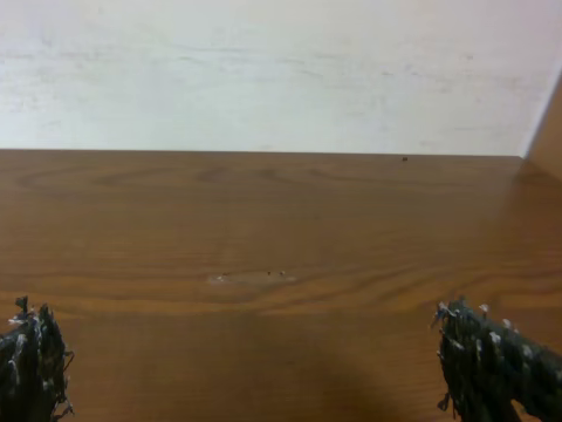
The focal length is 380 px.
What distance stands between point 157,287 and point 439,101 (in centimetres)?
52.2

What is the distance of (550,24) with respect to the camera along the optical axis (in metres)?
0.591

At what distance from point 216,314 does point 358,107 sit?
1.375 ft

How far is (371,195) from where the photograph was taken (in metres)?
0.526

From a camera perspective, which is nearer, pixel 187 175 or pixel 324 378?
pixel 324 378

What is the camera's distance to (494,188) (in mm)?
577

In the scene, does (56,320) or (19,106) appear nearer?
(56,320)

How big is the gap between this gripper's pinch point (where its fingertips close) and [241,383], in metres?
0.193

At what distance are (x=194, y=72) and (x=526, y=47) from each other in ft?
1.631

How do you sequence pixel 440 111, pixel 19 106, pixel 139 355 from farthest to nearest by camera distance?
pixel 440 111
pixel 19 106
pixel 139 355

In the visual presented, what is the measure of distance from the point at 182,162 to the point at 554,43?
58.9 cm

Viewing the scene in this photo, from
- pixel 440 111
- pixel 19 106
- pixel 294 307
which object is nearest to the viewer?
pixel 294 307

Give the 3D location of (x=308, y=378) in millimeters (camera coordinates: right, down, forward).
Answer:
(19, 120, 276)

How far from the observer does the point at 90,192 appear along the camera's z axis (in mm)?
467

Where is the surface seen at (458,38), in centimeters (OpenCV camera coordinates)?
(25.7, -25.2, 57.6)

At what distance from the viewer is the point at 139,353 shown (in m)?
0.276

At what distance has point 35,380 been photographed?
0.079 metres

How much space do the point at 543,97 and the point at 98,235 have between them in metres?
0.704

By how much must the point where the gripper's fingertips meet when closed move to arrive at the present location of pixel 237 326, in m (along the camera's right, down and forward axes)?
(-0.027, 0.060, 0.214)

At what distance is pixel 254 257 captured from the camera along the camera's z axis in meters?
0.387

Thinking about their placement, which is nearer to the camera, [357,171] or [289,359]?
[289,359]

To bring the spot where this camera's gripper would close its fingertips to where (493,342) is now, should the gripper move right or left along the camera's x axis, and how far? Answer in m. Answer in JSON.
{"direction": "right", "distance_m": 0.052}

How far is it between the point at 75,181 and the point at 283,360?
14.80 inches

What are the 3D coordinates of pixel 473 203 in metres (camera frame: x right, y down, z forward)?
(0.255, -0.010, 0.531)

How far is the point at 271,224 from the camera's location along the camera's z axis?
0.441 m

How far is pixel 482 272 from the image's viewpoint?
0.404 meters

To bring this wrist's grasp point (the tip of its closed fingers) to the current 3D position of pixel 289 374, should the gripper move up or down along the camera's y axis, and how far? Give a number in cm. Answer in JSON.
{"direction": "down", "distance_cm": 8.4}
